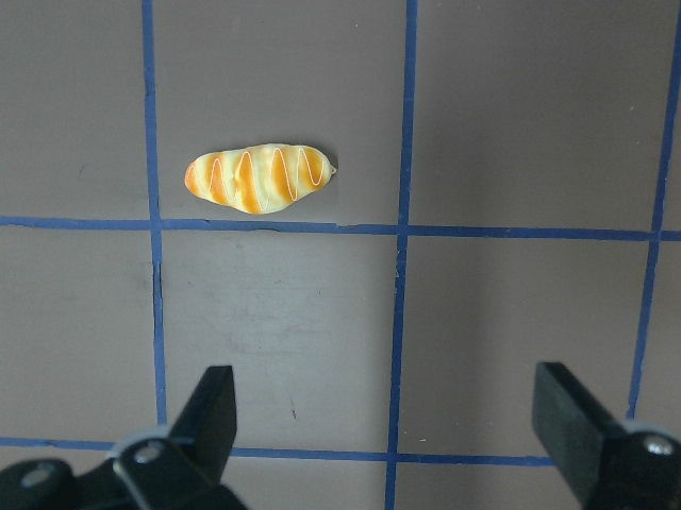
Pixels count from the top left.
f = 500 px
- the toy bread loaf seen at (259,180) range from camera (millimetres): 438
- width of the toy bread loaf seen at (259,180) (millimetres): 59
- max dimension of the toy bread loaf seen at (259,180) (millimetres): 132
